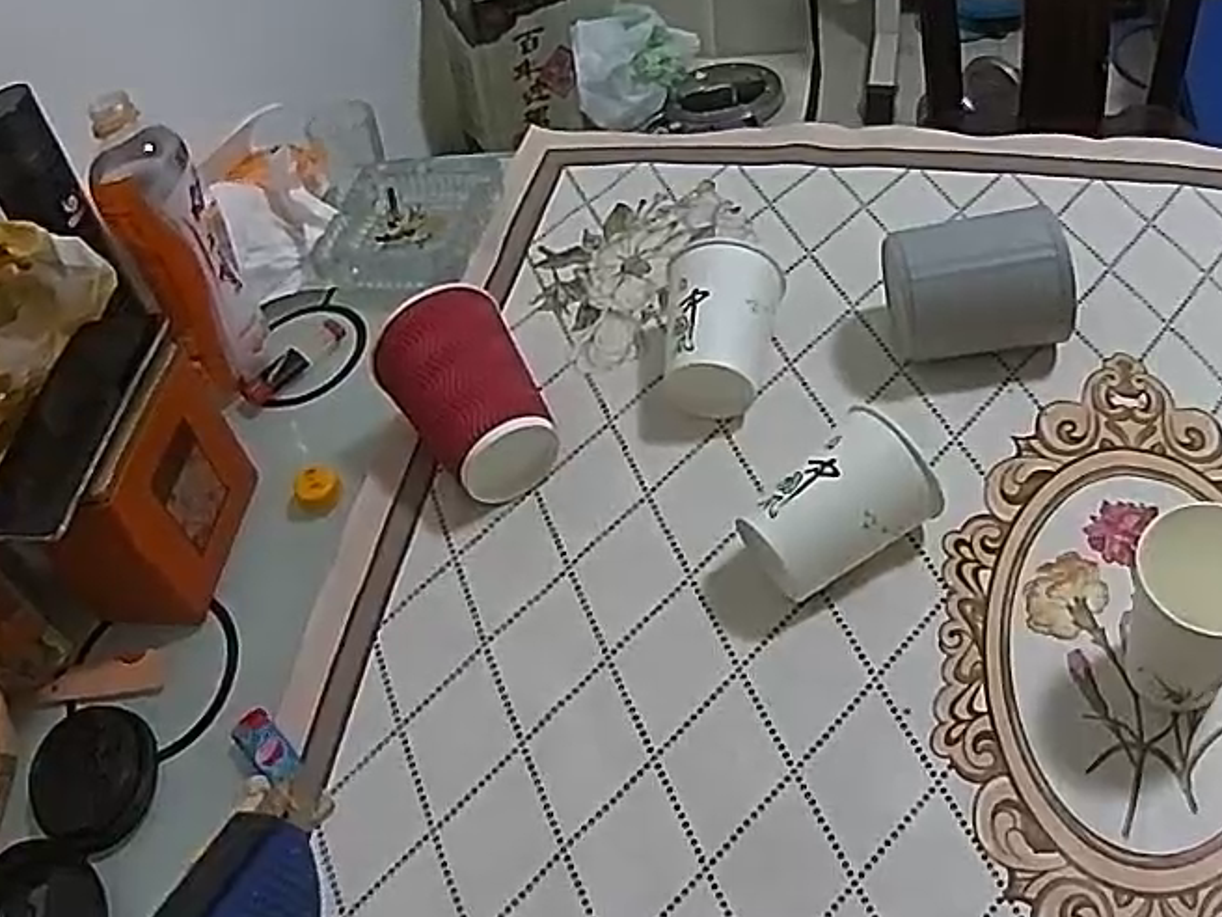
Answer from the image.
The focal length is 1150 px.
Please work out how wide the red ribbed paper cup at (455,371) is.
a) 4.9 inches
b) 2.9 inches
b

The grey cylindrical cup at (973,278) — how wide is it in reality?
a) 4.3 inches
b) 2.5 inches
a

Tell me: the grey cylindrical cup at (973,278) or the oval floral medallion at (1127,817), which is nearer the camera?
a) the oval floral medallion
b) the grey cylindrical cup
a

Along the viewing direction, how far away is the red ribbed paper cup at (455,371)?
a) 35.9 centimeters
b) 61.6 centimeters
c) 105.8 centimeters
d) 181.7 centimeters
b

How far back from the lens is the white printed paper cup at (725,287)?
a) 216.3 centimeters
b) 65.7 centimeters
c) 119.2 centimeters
b

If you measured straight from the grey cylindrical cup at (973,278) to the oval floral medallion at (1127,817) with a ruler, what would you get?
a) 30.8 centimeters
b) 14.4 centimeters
a

